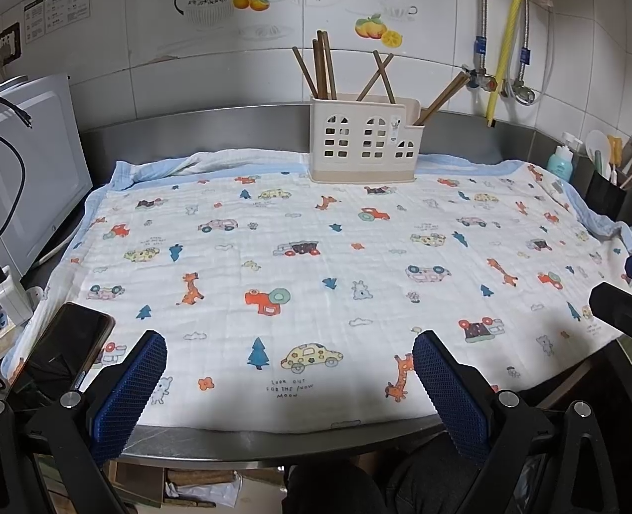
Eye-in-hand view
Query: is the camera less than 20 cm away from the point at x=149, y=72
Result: No.
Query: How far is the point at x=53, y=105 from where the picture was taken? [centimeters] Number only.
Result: 31
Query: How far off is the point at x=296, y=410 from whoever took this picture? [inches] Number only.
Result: 8
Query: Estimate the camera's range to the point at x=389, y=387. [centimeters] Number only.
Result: 23
